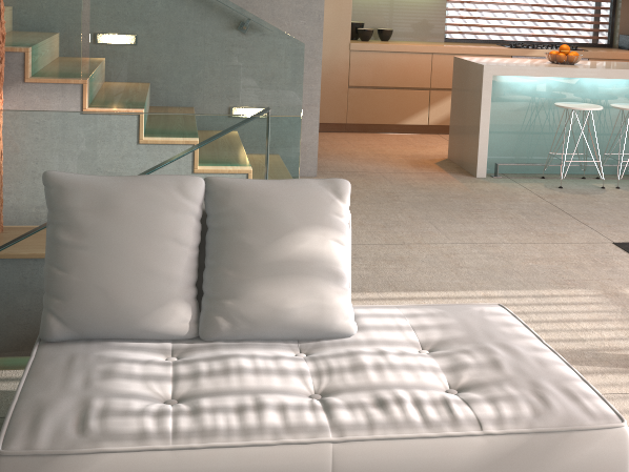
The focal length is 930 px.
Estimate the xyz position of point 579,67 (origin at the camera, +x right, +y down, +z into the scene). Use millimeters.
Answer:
(2116, -1331, 7258)

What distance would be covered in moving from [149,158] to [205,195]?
615 mm

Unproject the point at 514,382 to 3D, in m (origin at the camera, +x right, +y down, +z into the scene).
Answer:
(0.56, 0.40, 2.68)

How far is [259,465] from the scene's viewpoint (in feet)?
7.66

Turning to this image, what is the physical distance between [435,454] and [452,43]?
769cm

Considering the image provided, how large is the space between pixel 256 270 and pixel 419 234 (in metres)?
2.89

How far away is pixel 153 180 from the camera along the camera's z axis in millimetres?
2883

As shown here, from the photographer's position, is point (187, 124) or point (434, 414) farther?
point (187, 124)

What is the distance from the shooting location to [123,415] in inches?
94.7

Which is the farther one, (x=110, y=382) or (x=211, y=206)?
(x=211, y=206)

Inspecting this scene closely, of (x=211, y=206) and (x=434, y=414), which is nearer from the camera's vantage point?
(x=434, y=414)

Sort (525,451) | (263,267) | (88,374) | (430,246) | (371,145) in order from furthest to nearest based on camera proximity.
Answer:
(371,145) → (430,246) → (263,267) → (88,374) → (525,451)

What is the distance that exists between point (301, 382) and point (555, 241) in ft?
11.0

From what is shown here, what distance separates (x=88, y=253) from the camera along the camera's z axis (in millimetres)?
2807

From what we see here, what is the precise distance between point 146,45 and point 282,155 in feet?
7.26

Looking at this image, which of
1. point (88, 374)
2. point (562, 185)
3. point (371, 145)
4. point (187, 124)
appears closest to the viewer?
point (88, 374)

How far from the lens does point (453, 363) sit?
2.81m

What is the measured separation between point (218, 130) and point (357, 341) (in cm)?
102

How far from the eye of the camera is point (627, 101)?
7553 mm

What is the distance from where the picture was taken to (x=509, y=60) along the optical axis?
7677 millimetres

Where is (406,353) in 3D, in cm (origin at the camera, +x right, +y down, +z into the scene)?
(28, 35, 287)

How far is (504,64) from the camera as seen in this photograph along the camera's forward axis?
7.23 m

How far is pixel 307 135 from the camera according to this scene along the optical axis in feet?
23.2
